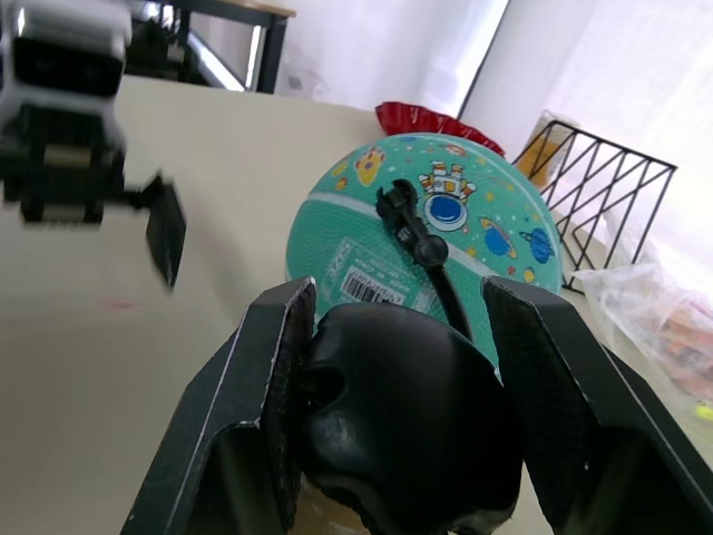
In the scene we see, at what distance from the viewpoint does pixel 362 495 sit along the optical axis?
6.3cm

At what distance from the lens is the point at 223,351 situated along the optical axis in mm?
67

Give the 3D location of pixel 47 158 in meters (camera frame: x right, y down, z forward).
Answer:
(-0.157, -0.054, 0.220)

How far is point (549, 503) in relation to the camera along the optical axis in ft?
0.218

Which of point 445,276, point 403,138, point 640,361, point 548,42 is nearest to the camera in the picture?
point 445,276

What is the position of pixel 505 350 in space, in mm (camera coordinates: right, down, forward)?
(29, 16, 84)

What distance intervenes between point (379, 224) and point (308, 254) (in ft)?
0.158

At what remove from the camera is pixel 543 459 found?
0.224 feet

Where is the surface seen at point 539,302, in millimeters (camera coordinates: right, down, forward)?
(31, 6, 75)

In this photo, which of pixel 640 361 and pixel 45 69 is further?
pixel 640 361

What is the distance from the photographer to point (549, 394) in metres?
0.066

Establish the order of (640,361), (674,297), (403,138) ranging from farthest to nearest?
1. (674,297)
2. (640,361)
3. (403,138)

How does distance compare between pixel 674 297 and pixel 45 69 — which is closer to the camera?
pixel 45 69

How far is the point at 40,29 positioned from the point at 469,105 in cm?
92.8

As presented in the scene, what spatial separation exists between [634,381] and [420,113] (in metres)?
0.868

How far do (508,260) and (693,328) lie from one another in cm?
39.4

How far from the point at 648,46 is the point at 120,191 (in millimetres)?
807

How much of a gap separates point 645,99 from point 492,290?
0.796m

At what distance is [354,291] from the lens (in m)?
0.218

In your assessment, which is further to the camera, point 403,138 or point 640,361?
point 640,361

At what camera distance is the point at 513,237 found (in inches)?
8.59

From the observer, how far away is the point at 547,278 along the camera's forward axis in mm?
220

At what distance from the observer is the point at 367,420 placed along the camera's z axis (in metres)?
0.066
